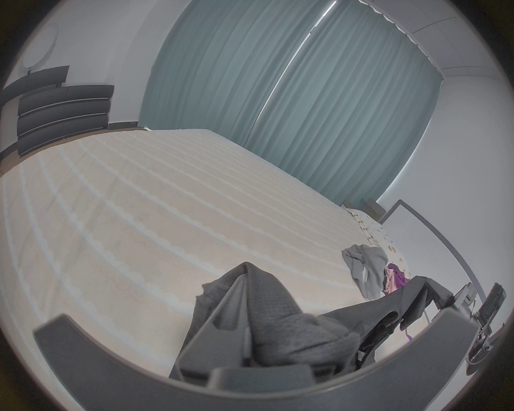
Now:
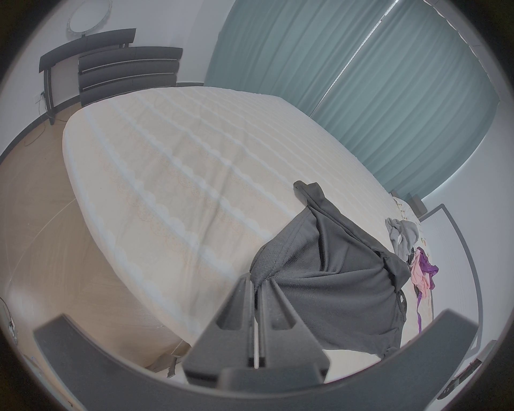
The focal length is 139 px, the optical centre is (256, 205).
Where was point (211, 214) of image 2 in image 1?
out of view
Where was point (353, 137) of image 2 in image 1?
[292, 158]
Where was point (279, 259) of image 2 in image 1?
out of view
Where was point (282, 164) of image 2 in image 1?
[139, 247]
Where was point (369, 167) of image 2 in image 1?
[315, 185]
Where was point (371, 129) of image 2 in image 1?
[310, 145]
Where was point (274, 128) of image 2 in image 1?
[162, 176]
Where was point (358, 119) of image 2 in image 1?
[294, 138]
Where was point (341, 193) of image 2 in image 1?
[262, 257]
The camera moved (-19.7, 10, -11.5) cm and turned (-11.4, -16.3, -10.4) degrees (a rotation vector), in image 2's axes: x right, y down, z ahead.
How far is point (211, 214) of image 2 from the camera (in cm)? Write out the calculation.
Same point in image 1: out of view, so can't triangulate
Depth by eye ~ 18.9 cm
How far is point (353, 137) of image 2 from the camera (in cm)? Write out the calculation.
Same point in image 1: (292, 158)
Lens distortion: too large to triangulate
Depth by eye ~ 119.7 cm
